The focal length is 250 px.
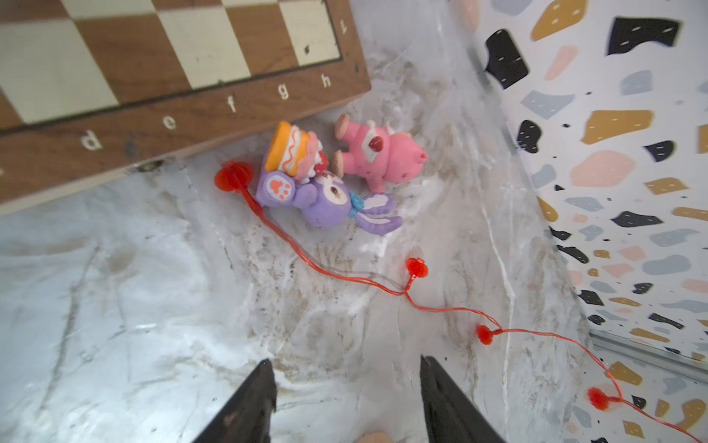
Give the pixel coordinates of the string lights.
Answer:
(416,267)

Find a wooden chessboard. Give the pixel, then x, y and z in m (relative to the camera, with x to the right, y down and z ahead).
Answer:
(153, 76), at (-0.076, -0.056, 0.097)

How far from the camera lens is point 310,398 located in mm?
180

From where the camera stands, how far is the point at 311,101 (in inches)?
5.13

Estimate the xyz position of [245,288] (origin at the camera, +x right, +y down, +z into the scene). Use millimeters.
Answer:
(-63, 33, 150)

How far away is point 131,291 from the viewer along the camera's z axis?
0.400ft

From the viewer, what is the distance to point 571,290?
45.4 cm

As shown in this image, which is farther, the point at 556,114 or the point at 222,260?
the point at 556,114

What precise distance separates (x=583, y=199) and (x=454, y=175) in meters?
0.24

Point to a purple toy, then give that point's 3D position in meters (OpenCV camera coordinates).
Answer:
(321,199), at (-0.015, -0.016, 0.136)

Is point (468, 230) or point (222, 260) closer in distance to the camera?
point (222, 260)

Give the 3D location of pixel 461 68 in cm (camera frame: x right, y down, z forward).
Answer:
(10.6, -14.4, 23.6)

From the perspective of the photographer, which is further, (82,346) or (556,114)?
(556,114)

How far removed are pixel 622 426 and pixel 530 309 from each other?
1.397 feet

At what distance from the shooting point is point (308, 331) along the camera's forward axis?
17.5 cm

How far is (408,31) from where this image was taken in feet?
0.65

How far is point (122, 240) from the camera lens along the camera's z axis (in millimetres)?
119

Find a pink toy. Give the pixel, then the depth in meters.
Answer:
(382, 153), 0.160 meters

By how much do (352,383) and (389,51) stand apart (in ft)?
0.80

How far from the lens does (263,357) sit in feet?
0.52

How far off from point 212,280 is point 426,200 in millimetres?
178
